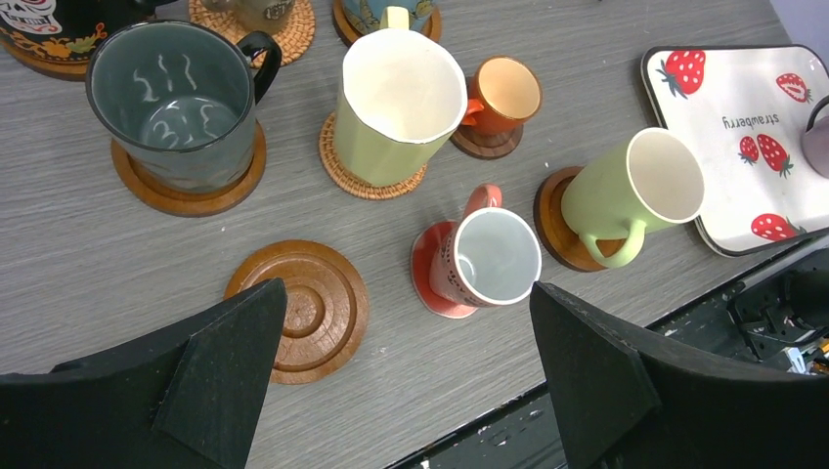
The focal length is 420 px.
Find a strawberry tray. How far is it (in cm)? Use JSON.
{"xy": [735, 95], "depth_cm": 55.4}
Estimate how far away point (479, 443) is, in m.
0.348
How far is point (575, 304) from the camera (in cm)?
11.3
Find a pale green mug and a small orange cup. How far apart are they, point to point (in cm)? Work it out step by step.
Pale green mug: at (634, 194), depth: about 31.9 cm
Small orange cup: at (504, 87), depth: about 36.8 cm
Difference in the image plane: about 13.2 cm
Depth difference = 36.8 - 31.9 = 4.9 cm
Distance = sqrt(difference in the image plane^2 + depth difference^2) = sqrt(13.2^2 + 4.9^2) = 14.1 cm
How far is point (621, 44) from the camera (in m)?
0.517
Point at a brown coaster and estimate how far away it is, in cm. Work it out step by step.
Pixel: (327, 315)
Opposite edges: (269, 245), (337, 368)
Size in pixels = sqrt((337 - 269)^2 + (368 - 245)^2) = 141 px
True size: about 10.8 cm
Distance = focal length * true size / size in pixels = 420 * 10.8 / 141 = 32.2 cm
